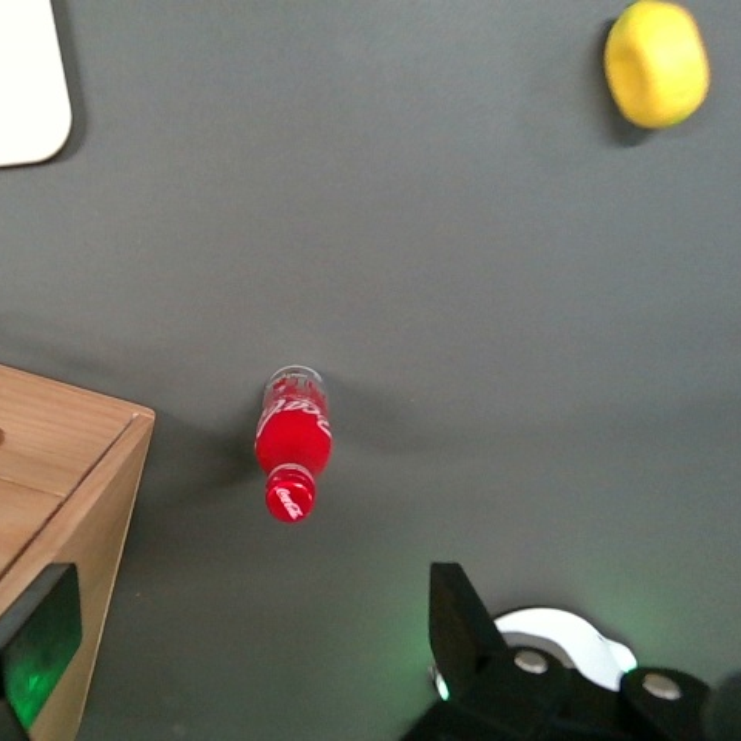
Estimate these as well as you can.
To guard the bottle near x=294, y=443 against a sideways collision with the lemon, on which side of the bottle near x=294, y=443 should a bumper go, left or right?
right
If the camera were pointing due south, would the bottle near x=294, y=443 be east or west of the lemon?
east
